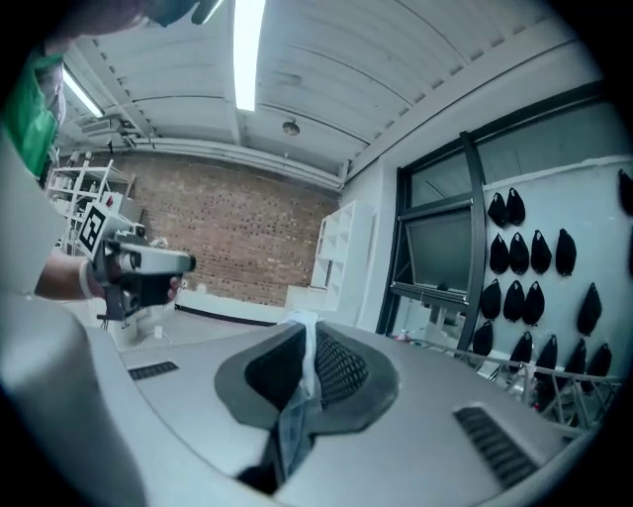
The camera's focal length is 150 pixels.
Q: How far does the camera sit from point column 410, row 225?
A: About 1.551 m.
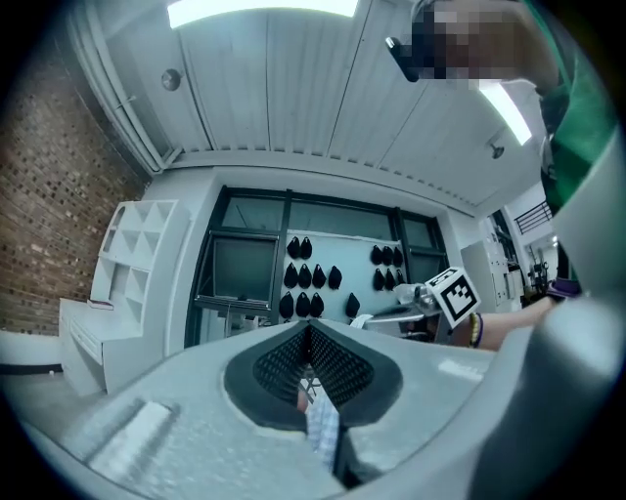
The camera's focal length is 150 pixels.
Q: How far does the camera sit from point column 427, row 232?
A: About 2.284 m.
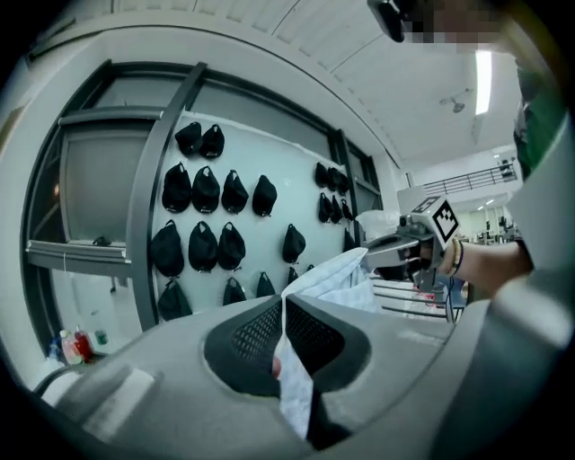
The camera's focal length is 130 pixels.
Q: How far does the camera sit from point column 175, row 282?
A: About 0.536 m.
